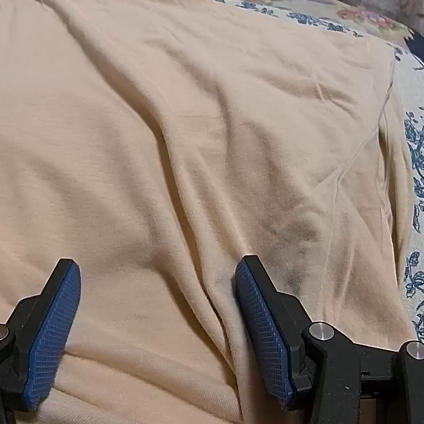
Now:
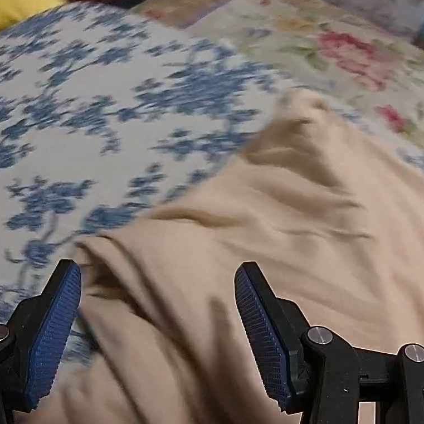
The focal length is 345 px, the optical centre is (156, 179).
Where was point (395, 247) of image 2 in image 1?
[148, 29]
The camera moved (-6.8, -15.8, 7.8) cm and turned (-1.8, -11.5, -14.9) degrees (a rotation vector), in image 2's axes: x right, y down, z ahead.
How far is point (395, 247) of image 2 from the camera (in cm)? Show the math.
Same point in image 1: (148, 29)
Lens distortion: too large to triangulate
Estimated depth ≈ 16.6 cm
